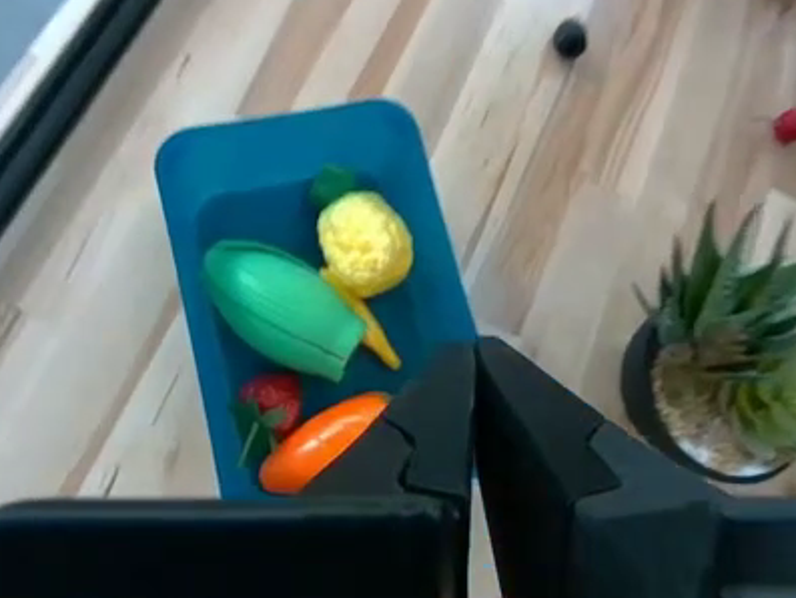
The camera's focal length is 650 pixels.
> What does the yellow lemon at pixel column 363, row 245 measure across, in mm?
46 millimetres.
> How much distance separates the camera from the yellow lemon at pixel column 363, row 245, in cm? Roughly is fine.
32 centimetres.
